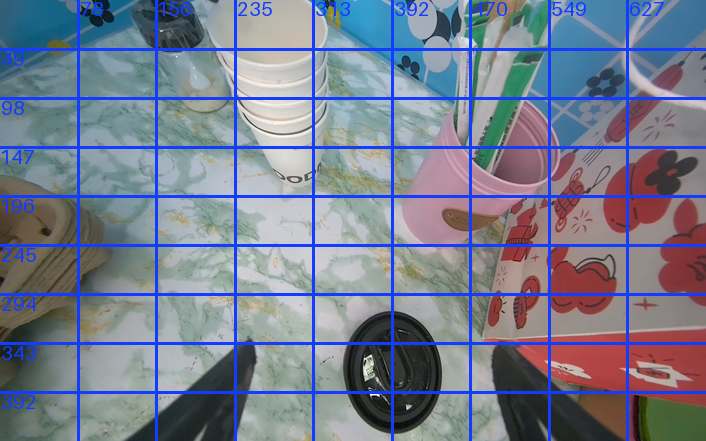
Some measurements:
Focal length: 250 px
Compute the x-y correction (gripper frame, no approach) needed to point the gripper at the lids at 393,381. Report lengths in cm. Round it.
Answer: 2 cm to the right / 13 cm down
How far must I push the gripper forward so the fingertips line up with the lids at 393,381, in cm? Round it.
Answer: Approx. 7 cm
